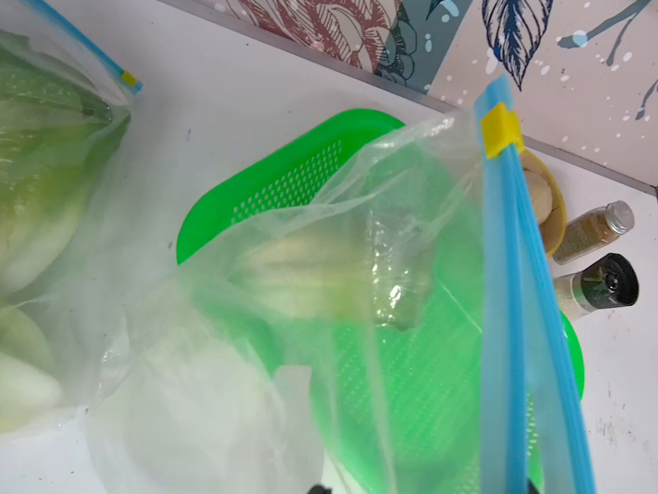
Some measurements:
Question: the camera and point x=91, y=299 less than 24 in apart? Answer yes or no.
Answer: yes

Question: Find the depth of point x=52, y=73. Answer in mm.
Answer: 329

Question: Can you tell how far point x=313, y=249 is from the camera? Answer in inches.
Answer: 13.6

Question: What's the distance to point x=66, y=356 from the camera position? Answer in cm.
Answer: 36.7

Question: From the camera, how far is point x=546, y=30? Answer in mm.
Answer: 511

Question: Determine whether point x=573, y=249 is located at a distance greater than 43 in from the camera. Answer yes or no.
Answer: no

